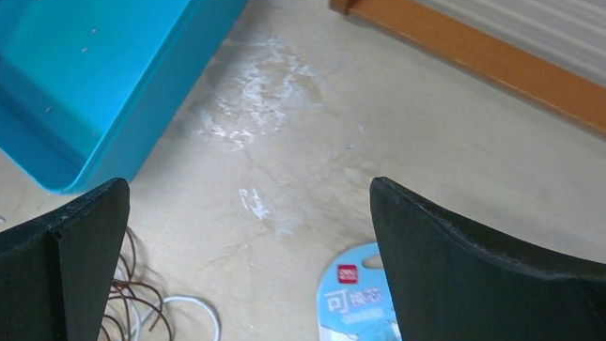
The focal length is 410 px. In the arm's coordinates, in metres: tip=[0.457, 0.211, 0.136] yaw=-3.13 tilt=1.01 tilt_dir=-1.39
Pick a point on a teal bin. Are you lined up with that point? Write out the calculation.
Teal bin: pixel (77, 7)
Going straight down, the gripper lands at: (298, 183)
Gap right in the picture ≈ -0.166 m
Gap up in the picture ≈ 0.134 m
Picture right, in the arm's axes = (cos(yaw), sin(yaw)) = (cos(-3.13), sin(-3.13)) = (-1.000, -0.012)
Picture up, in the arm's axes = (-sin(yaw), cos(yaw)) = (0.012, -1.000)
Move = gap right × picture right + gap up × picture up = -0.166 × (-1.000, -0.012) + 0.134 × (0.012, -1.000) = (0.168, -0.132) m
Target = tip + move = (0.457, 0.211) + (0.168, -0.132) = (0.625, 0.079) m
Length of the move = √(0.168² + (-0.132)²) = 0.214 m
Lined up (within 0.02 m)? 0.214 ≥ 0.02, so no
